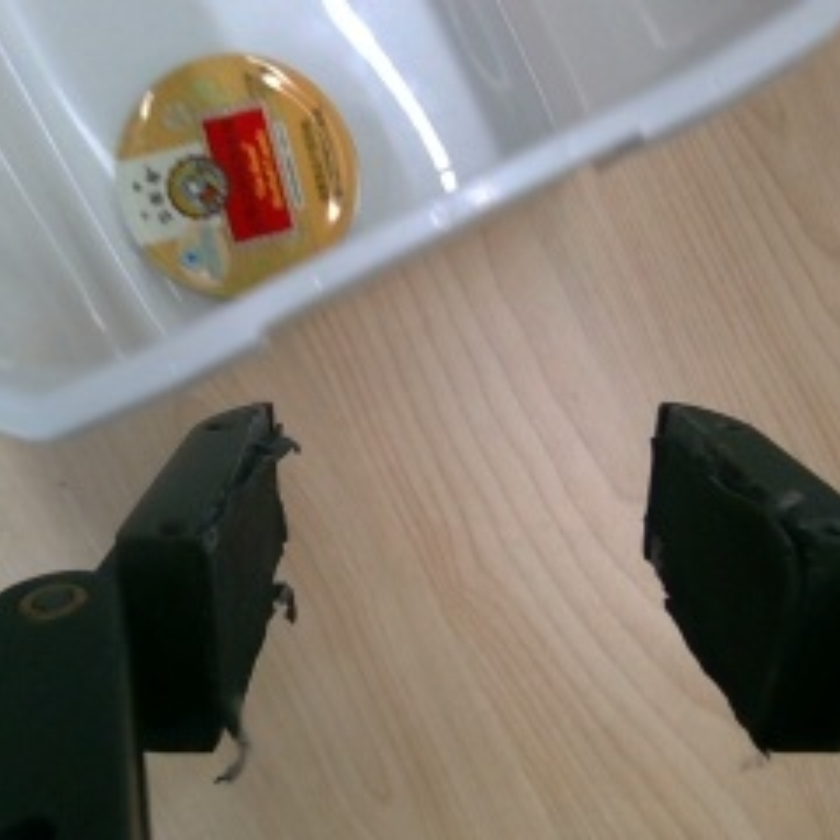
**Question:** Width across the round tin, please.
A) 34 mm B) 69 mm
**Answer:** B)

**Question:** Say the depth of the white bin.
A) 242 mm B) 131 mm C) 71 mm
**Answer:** A)

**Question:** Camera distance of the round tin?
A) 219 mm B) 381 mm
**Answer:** A)

